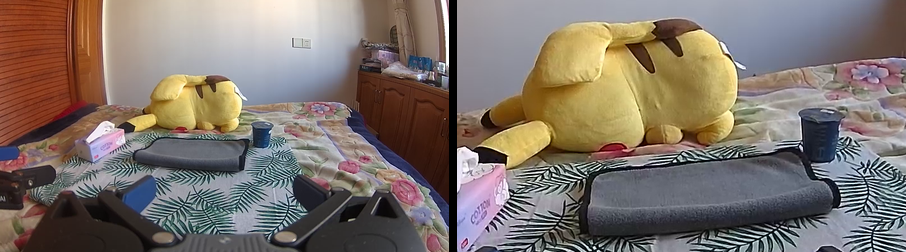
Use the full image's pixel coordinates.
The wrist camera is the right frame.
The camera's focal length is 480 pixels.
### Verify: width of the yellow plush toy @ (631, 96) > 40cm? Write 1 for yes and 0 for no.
0

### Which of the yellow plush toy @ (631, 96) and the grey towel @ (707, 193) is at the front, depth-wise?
the grey towel

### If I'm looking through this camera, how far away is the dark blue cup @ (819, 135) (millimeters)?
644mm

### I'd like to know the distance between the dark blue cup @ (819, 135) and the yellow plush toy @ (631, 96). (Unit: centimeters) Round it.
32cm

